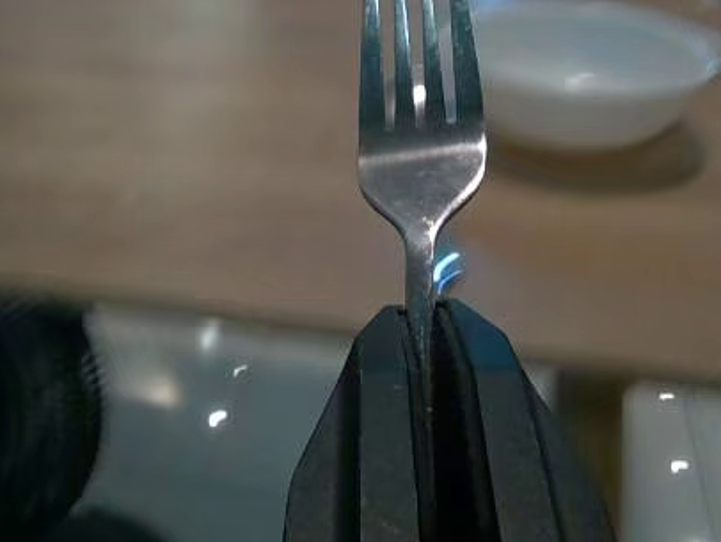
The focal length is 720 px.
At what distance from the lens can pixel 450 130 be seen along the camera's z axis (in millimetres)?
132

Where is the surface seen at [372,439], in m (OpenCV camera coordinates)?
(0.001, 0.017, 0.075)

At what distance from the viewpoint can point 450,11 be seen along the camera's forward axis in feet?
0.500

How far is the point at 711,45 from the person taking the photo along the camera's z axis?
1.383ft

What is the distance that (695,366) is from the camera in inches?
11.61

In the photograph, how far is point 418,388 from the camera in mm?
85

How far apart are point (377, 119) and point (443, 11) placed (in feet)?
0.118

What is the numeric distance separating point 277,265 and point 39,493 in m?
0.416

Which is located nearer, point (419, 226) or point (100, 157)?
point (419, 226)

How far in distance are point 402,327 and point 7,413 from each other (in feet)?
2.000

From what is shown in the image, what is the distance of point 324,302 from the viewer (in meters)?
0.315

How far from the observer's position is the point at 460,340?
0.295 feet

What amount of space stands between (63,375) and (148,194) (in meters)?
0.288

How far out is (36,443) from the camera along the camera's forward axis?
0.615m

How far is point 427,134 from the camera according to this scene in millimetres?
131

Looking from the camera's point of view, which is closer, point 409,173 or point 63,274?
point 409,173

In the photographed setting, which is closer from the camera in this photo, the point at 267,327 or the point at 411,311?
the point at 411,311

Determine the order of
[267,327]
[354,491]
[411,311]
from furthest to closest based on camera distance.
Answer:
1. [267,327]
2. [411,311]
3. [354,491]

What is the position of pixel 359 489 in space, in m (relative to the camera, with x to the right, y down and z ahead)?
(0.000, 0.021, 0.070)

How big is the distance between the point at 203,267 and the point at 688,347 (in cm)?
21.1

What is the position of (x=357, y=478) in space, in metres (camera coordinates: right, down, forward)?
(0.000, 0.020, 0.071)

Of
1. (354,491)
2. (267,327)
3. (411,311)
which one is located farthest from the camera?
(267,327)

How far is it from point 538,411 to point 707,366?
0.806 ft
